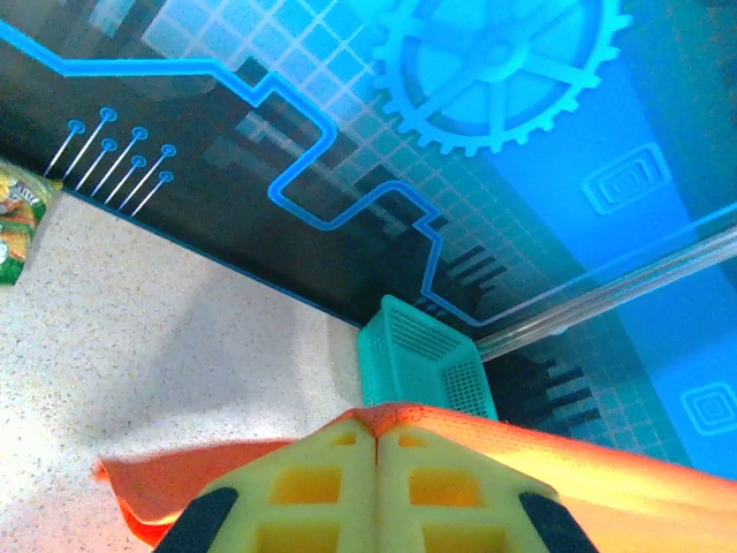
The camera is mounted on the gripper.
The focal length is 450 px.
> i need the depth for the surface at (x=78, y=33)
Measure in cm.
43.7 cm, roughly.
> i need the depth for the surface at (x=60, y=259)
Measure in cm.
51.4 cm, roughly.
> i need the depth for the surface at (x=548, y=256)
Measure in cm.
82.3 cm, roughly.
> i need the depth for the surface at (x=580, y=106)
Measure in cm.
57.3 cm, roughly.
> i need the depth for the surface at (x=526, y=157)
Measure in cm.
63.2 cm, roughly.
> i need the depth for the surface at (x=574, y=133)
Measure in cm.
60.6 cm, roughly.
